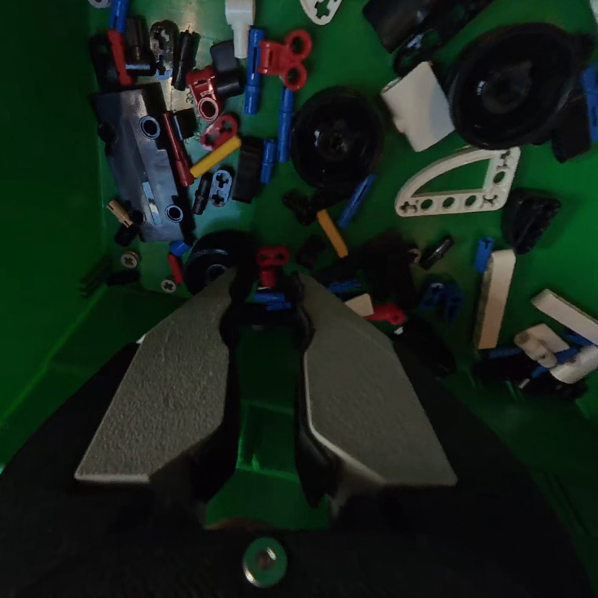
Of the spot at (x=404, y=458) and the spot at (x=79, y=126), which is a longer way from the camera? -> The spot at (x=79, y=126).
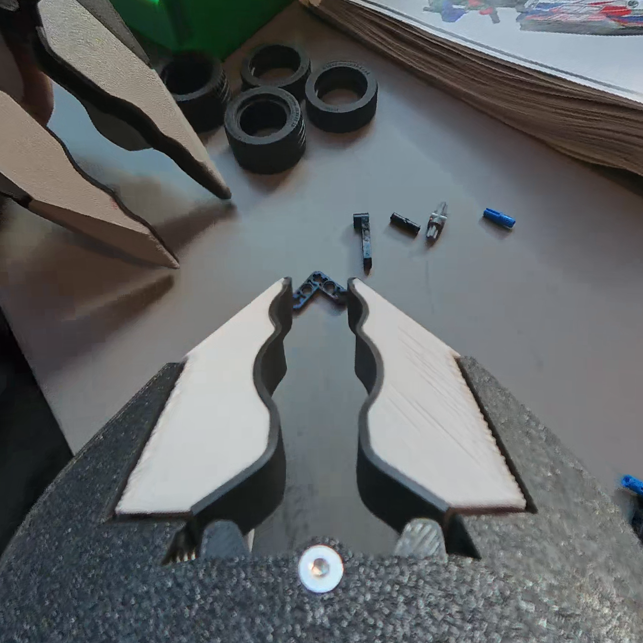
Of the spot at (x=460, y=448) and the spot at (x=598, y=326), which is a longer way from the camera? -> The spot at (x=598, y=326).
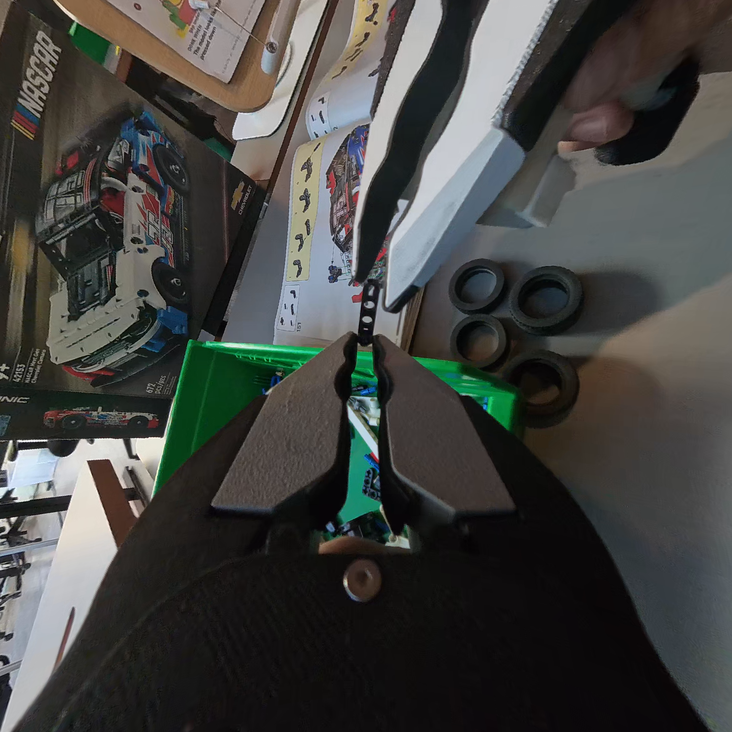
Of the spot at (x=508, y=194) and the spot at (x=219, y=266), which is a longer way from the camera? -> The spot at (x=219, y=266).
